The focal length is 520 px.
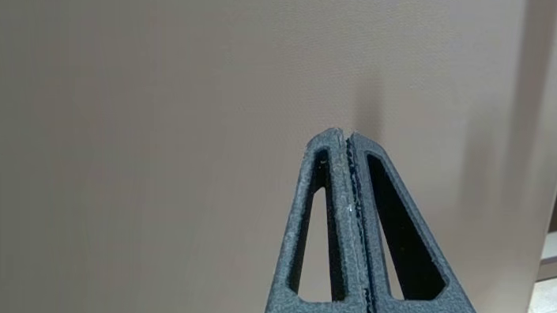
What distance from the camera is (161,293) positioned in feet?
1.939

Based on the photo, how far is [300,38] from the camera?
1.418 ft

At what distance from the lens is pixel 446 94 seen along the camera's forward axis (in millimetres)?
492

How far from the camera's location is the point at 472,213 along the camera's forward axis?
600 mm

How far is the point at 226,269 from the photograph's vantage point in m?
0.585

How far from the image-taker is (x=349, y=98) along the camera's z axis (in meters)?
0.476

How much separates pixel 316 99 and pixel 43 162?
9.85 inches

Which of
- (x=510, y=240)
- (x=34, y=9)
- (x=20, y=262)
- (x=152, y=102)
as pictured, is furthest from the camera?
(x=510, y=240)

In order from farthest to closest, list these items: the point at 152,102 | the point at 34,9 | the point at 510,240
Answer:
the point at 510,240 → the point at 152,102 → the point at 34,9

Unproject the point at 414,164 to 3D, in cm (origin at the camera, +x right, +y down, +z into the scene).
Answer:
(14.0, 0.9, 53.8)

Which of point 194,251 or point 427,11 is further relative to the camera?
point 194,251

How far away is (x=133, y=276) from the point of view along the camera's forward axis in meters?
0.568

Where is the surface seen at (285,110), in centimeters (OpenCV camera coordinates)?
(0.4, -4.2, 47.1)

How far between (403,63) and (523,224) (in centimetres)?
30.4

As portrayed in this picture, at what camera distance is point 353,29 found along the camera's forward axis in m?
0.435

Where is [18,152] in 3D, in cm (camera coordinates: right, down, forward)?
(-22.8, -0.4, 45.4)

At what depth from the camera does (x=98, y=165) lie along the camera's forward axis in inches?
18.71

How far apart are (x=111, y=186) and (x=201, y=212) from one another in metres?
0.091

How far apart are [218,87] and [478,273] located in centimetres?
44.6

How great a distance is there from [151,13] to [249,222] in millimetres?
242

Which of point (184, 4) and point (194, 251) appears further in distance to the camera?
point (194, 251)

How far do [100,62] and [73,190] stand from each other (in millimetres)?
137
